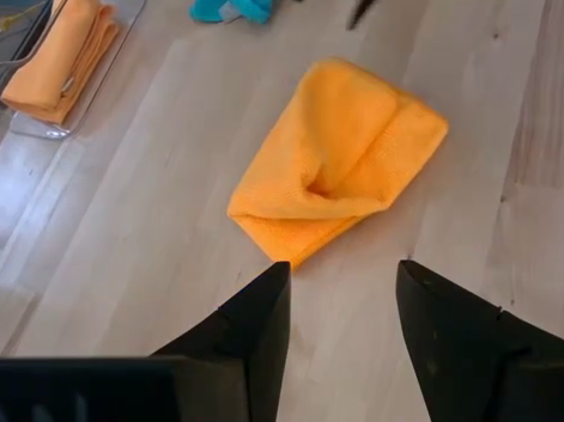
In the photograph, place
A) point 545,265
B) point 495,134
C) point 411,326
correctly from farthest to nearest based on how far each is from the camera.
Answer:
point 495,134 > point 545,265 > point 411,326

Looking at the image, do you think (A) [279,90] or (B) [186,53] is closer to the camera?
(A) [279,90]

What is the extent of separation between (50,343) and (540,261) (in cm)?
41.5

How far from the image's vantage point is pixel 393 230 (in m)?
0.283

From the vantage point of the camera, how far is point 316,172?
0.289m

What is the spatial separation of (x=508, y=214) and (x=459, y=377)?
22.8 centimetres

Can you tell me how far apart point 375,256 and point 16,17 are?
59.5 centimetres

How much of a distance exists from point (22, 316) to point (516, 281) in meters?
0.444

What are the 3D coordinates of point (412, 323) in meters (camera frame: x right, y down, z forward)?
(0.030, 0.026, 0.088)

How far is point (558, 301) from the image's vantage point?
22.8 cm

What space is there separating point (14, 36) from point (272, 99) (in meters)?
0.422

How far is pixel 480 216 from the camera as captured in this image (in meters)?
0.263

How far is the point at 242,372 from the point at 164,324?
29.8cm

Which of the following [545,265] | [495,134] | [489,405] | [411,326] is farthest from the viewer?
[495,134]

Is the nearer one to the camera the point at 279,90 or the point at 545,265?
the point at 545,265

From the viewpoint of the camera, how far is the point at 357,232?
0.964ft

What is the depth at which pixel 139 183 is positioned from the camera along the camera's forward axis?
1.319ft

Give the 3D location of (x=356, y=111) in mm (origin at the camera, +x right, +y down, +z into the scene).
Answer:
(58, -77, 299)

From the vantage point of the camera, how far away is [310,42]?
38.4 cm

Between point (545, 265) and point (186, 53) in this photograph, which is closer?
point (545, 265)

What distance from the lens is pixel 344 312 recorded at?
0.906ft

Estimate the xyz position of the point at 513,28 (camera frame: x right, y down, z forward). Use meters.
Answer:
(0.189, -0.150, 0.306)

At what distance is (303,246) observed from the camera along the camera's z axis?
0.291 metres
